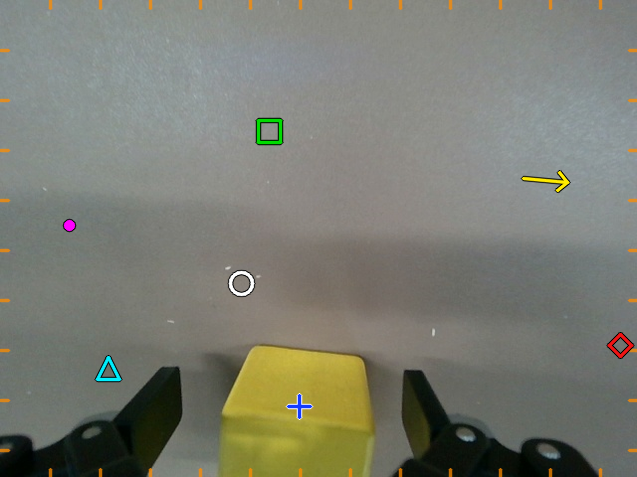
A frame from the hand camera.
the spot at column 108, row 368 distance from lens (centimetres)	16.9
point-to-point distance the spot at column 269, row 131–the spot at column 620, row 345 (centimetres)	17.3
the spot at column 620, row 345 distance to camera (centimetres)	16.3
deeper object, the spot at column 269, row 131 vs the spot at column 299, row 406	spot at column 269, row 131
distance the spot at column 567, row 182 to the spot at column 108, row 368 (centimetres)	20.9
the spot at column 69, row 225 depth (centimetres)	15.9
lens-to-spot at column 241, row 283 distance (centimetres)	16.2
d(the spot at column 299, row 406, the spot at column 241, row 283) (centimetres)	6.0
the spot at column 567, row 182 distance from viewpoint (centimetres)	15.3
